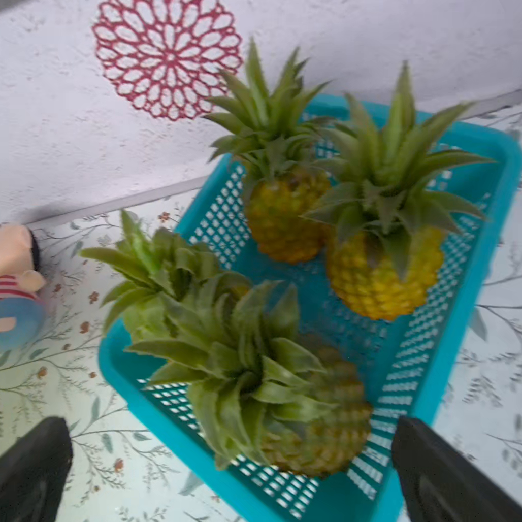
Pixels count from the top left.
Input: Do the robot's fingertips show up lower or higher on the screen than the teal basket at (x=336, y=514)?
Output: The robot's fingertips are higher in the picture.
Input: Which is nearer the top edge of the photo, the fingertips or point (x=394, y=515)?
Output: The fingertips are nearer the top of the photo than point (x=394, y=515).
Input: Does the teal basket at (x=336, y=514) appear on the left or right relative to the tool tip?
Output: Easy: right.
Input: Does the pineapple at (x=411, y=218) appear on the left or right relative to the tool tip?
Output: Easy: right.
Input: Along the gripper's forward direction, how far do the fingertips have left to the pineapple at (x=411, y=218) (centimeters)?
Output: Looks like 14.1 cm.
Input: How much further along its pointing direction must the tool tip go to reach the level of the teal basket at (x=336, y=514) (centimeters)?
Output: About 7.3 cm.
